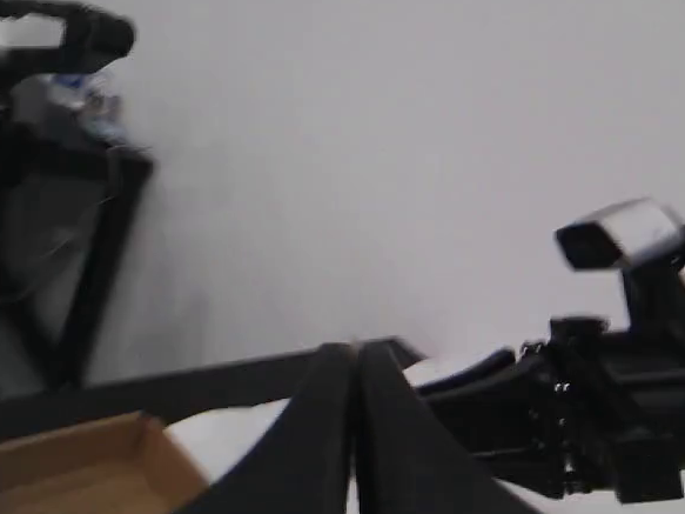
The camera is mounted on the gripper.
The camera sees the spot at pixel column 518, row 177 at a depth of 716 millimetres.
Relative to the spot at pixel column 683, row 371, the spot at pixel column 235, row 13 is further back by 806 millimetres.
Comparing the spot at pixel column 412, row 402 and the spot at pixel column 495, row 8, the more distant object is the spot at pixel column 495, row 8.
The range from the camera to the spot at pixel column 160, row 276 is 1268 millimetres.
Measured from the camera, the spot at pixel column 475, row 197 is 762 millimetres away.
